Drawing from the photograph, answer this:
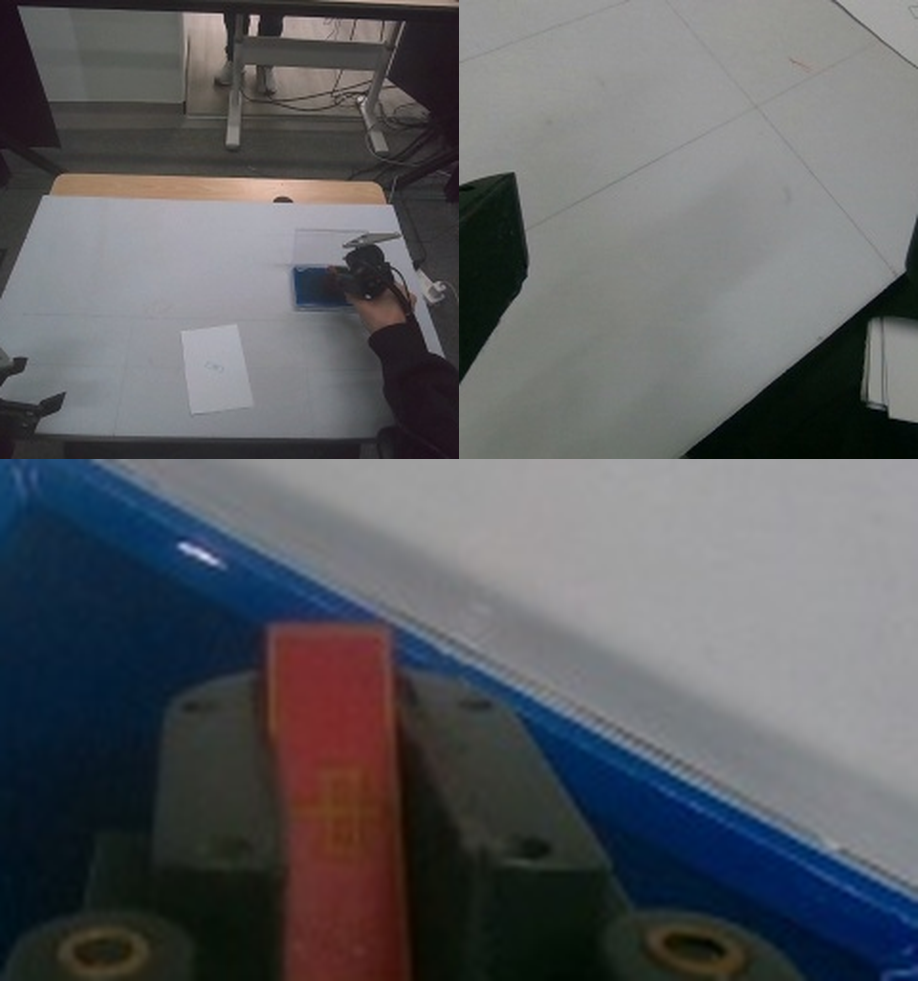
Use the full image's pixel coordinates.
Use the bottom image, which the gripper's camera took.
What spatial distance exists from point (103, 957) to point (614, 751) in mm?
81

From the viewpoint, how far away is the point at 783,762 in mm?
163

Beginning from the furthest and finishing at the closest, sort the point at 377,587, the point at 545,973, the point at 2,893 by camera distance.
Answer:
the point at 377,587
the point at 2,893
the point at 545,973

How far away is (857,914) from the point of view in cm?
13.8

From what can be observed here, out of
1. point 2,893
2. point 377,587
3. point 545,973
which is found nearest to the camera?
point 545,973

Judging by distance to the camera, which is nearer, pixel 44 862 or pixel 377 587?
pixel 44 862

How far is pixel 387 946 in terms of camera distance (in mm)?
91

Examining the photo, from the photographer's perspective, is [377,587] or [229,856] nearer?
[229,856]

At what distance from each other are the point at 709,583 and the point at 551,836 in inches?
3.92

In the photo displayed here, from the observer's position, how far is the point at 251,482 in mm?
167

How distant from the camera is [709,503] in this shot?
0.18 metres

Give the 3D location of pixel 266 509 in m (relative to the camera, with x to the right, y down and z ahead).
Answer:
(-0.028, -0.031, 0.166)

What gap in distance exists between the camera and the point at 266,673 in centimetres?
10.3

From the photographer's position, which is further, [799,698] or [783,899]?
[799,698]

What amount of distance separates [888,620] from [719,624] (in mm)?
24

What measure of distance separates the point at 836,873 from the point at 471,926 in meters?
0.07

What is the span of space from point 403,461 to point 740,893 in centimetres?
7.8

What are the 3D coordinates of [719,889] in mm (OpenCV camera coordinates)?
(29, 19, 139)

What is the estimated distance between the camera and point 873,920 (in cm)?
13.8

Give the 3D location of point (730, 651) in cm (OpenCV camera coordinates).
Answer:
(3.6, -1.0, 16.9)

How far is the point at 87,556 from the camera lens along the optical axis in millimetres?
141

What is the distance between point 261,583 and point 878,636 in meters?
0.09

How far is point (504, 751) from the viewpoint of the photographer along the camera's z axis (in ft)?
0.30
